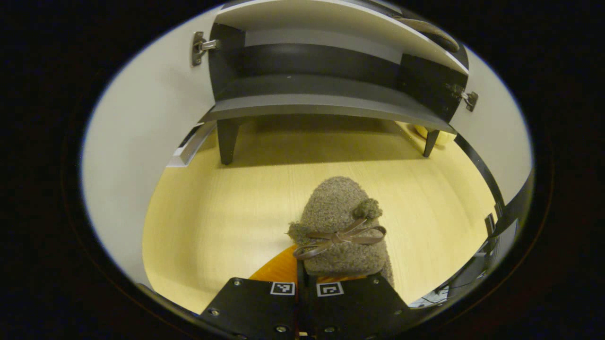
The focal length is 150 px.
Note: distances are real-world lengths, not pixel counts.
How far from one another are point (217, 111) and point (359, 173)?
0.244m

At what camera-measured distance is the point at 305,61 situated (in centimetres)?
28.1

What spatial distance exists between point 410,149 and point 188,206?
0.497 m

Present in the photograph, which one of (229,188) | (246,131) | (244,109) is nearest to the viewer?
(244,109)

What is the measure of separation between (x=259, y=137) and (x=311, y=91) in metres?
0.162

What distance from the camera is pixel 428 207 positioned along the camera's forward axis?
0.652 ft

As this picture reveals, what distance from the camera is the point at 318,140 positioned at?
1.013ft

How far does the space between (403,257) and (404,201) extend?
110 mm

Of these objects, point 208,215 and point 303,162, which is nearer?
point 208,215

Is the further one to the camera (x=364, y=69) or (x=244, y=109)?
(x=364, y=69)

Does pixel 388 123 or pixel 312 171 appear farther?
pixel 388 123

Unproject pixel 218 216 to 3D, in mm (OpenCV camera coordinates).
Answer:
(-121, 74, 184)

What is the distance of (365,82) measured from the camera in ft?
1.044

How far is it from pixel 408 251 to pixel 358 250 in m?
0.142

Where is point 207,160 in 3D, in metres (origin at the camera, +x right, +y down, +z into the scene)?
(-0.190, -0.025, 0.259)

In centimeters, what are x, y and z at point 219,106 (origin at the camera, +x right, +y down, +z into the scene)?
(-11.0, -9.8, 16.0)

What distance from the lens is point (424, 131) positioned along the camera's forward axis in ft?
1.109

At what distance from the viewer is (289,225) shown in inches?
7.24

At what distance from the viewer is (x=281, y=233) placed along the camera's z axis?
175mm

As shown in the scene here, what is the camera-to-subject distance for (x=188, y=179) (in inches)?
8.88

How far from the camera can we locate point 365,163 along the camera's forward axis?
0.884 ft

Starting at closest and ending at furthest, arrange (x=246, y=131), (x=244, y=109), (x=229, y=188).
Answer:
(x=244, y=109)
(x=229, y=188)
(x=246, y=131)

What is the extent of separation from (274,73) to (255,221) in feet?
1.215
